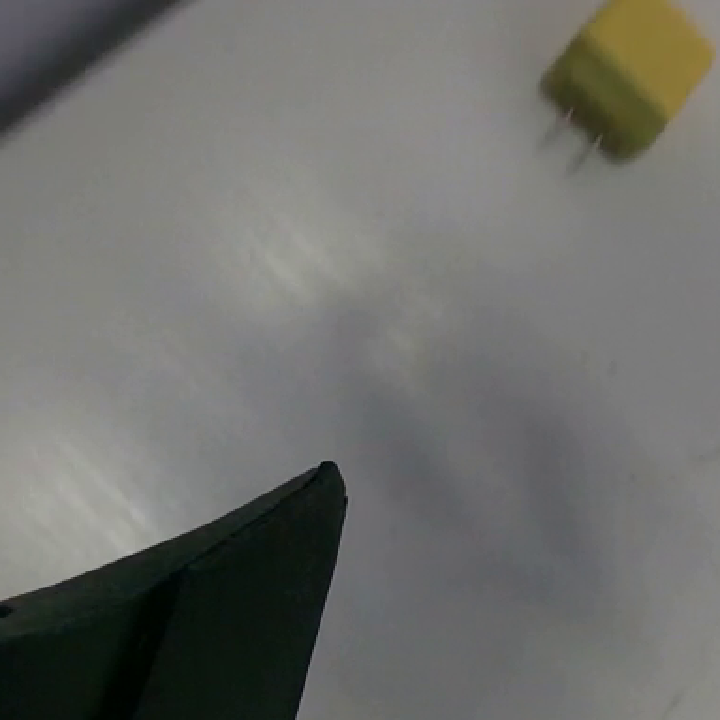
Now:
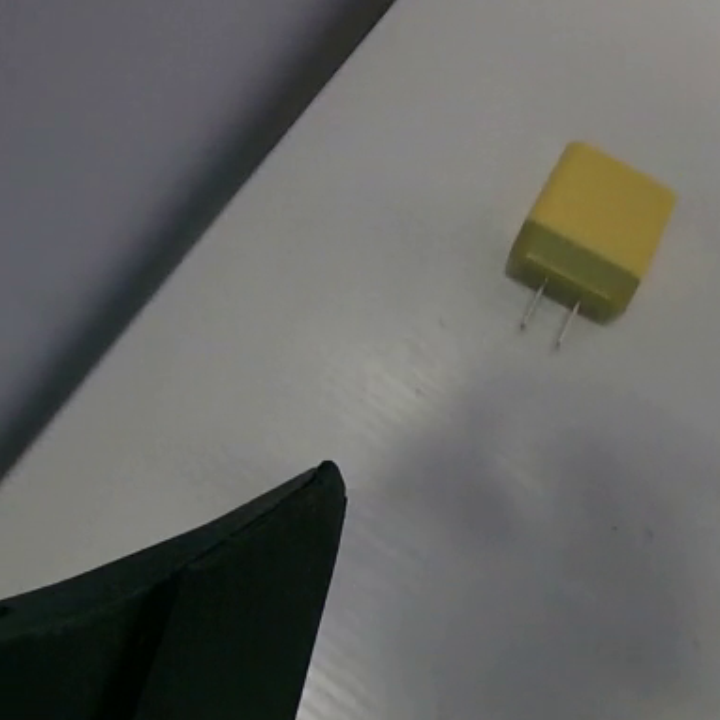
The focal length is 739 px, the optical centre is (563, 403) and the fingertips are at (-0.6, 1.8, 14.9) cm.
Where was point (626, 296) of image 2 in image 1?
[651, 136]
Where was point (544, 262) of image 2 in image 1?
[584, 82]
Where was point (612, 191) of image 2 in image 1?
[665, 29]
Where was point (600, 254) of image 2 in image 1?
[639, 89]
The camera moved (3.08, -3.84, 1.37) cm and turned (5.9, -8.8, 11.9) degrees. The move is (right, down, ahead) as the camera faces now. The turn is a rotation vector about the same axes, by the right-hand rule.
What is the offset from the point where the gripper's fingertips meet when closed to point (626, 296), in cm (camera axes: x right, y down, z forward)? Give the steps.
Match in image 1: (651, 136)
Lens distortion: small
Corrected for the turn = (651, 136) rotated by (-5.9, 8.8, -11.9) degrees = (714, 190)
Disparity in y = 190 - 296 = -106 px
Pixels from centre = 190 - 403 = -213 px
Depth = (focal length * move down - pixels from centre * move ahead) / disparity = (739 * (-3.84) - (-213) * 1.37) / (-106) = (-2837.76 - (-291.81)) / (-106) = -2545.95 / (-106) = 24.0 cm
Right of the camera = (x - centre x) * depth / focal length = (626 - 563) * 24.0 / 739 = 2.0 cm
Down from the camera = (y - centre y) * depth / focal length = (296 - 403) * 24.0 / 739 = -3.5 cm
Offset = (right, down, depth) - fingertips = (2.0, -3.5, 24.0) - (-0.6, 1.8, 14.9) = (2.6, -5.3, 9.1) cm
Between the fingers? no
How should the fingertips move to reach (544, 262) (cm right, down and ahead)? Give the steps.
Match in image 1: (584, 82)
Lens distortion: small
Corrected for the turn = (584, 82) rotated by (-5.9, 8.8, -11.9) degrees = (638, 157)
Disparity in y = 157 - 262 = -105 px
Pixels from centre = 157 - 403 = -246 px
Depth = (focal length * move down - pixels from centre * move ahead) / disparity = (739 * (-3.84) - (-246) * 1.37) / (-105) = (-2837.76 - (-337.02)) / (-105) = -2500.74 / (-105) = 23.8 cm
Right of the camera = (x - centre x) * depth / focal length = (544 - 563) * 23.8 / 739 = -0.6 cm
Down from the camera = (y - centre y) * depth / focal length = (262 - 403) * 23.8 / 739 = -4.5 cm
Offset = (right, down, depth) - fingertips = (-0.6, -4.5, 23.8) - (-0.6, 1.8, 14.9) = (0.0, -6.3, 8.9) cm
Between the fingers? no
